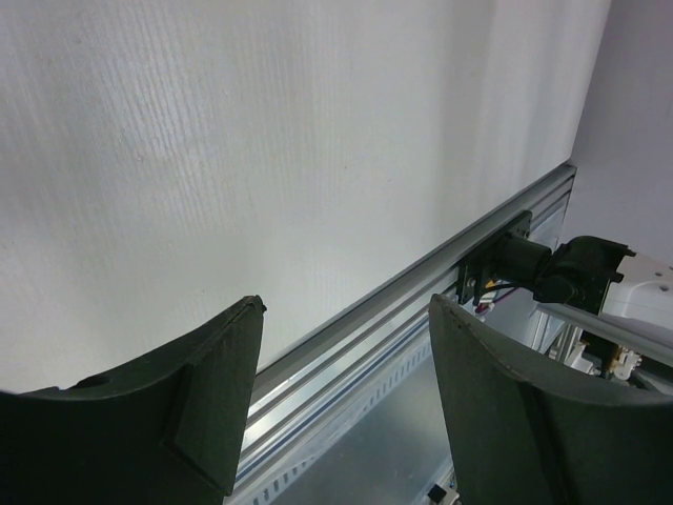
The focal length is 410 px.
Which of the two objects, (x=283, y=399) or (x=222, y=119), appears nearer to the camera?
(x=222, y=119)

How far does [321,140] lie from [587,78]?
563mm

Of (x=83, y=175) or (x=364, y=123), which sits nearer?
(x=83, y=175)

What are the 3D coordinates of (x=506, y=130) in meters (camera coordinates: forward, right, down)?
(0.469, 0.189, -0.140)

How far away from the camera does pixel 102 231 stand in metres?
0.187

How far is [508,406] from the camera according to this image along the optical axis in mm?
76

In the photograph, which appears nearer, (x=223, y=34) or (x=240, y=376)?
(x=240, y=376)

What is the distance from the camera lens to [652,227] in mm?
705

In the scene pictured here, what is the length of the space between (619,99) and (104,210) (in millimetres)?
778

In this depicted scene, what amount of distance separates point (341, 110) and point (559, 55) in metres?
0.395

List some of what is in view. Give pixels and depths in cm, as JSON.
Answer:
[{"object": "aluminium rail", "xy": [421, 285], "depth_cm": 44.5}]

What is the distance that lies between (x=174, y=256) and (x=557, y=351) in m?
1.393

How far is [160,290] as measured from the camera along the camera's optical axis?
21.9cm

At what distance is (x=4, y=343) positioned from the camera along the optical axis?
0.174 meters

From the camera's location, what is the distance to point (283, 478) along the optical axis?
1.219 ft

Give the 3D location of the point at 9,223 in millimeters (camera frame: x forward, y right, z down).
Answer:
(160, -131, -12)

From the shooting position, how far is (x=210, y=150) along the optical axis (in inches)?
8.36

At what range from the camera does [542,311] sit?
2.877 feet
